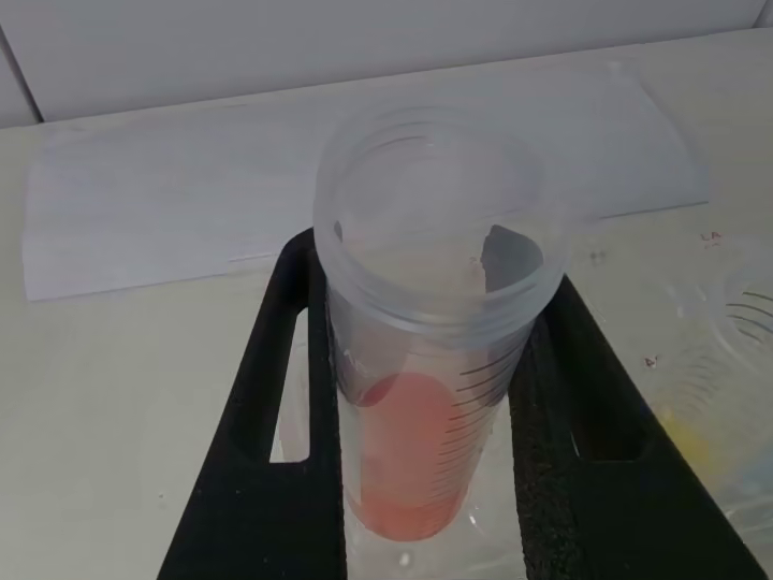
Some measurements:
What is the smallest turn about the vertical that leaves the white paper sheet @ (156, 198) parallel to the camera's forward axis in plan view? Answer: 76 degrees
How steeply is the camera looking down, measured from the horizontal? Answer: 55 degrees
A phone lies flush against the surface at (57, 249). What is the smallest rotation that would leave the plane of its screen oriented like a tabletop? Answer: 8 degrees
